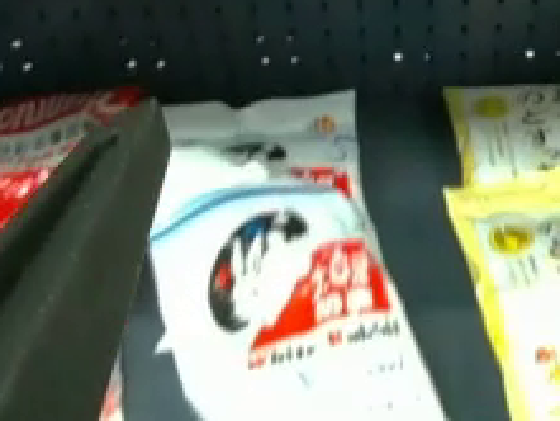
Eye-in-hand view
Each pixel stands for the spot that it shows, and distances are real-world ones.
Operator: What is the direct line distance between pixel (x=409, y=407) and pixel (x=196, y=303)?
Robot: 110 millimeters
Operator: What is the direct line distance between pixel (x=34, y=396) and pixel (x=274, y=303)?
Robot: 307 millimeters
Operator: What is the direct line distance between pixel (x=558, y=44) and pixel (x=350, y=1)?
Robot: 132 millimeters
Operator: Please report the distance between the lens and pixel (x=528, y=102).
Robot: 494 millimeters
Operator: Measure how much further back pixel (x=350, y=1) is relative to pixel (x=409, y=407).
Robot: 118 millimeters
Operator: distance from camera to pixel (x=558, y=44)?
Robot: 496 millimeters
Operator: Which is further off, pixel (x=274, y=303) or pixel (x=34, y=396)?
Robot: Pixel (x=274, y=303)
